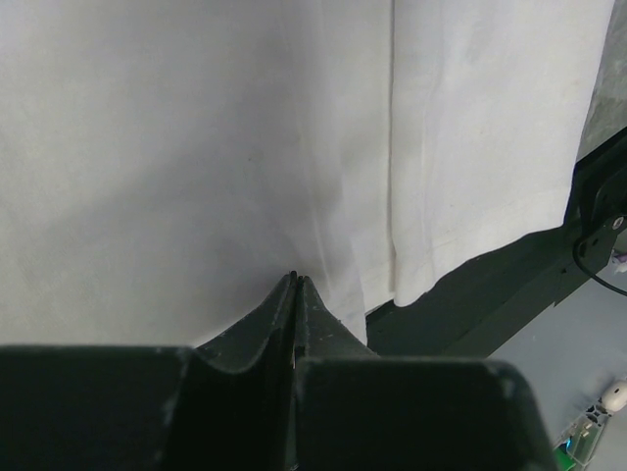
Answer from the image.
**Question:** Find the real distance, not the image one, between pixel (x=450, y=33) and pixel (x=51, y=307).
**Answer:** approximately 165mm

**Question:** How far does the camera sit from pixel (x=364, y=336)?
**Answer:** approximately 186mm

**Question:** does pixel (x=450, y=33) sit closer to the lens than pixel (x=620, y=157) does
**Answer:** yes

**Question:** Find the real distance, not the image one, between pixel (x=364, y=336) and pixel (x=208, y=312).
**Answer:** approximately 79mm

**Question:** Answer this for the image: pixel (x=208, y=312) closer to the camera than pixel (x=51, y=307)?
**Answer:** no

**Question:** Please give distance of pixel (x=346, y=135) from pixel (x=620, y=157).
**Answer:** approximately 215mm

**Question:** Is pixel (x=346, y=135) more remote from the camera than pixel (x=25, y=299)?
**Answer:** yes

